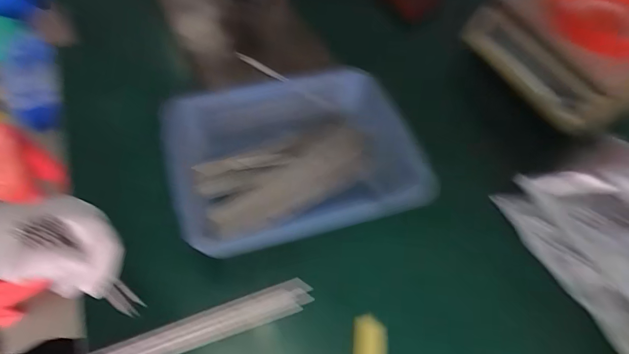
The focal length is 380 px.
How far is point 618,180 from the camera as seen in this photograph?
1.614 feet

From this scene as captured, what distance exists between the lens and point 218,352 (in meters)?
1.02

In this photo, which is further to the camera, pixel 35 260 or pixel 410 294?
pixel 410 294

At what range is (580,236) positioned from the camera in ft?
1.65

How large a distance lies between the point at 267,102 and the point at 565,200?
1.367ft

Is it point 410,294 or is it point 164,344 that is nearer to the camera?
point 164,344

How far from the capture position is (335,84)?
566 mm

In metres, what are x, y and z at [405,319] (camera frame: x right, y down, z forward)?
(0.120, 0.190, 0.527)

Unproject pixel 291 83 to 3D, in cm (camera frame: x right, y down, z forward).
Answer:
(-3.6, -14.1, 56.4)

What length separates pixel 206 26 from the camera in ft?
2.30

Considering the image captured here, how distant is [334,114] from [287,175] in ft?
0.40

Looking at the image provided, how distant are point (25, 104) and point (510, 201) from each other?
133.5 cm

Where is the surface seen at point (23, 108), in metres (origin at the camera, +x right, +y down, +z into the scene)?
(-0.921, -0.215, 1.123)

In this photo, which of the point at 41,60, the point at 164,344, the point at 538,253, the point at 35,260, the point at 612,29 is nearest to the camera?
the point at 35,260

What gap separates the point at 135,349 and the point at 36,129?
3.359 ft

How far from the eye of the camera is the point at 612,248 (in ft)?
1.59

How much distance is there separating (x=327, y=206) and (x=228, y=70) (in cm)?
31.3

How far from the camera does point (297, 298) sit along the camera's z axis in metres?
0.48

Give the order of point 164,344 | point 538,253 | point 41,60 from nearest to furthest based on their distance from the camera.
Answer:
point 164,344 → point 538,253 → point 41,60

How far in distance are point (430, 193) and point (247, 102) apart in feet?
0.92

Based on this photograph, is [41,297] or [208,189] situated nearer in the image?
[208,189]

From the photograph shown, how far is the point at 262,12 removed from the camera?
68.4cm

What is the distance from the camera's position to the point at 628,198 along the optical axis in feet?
1.59
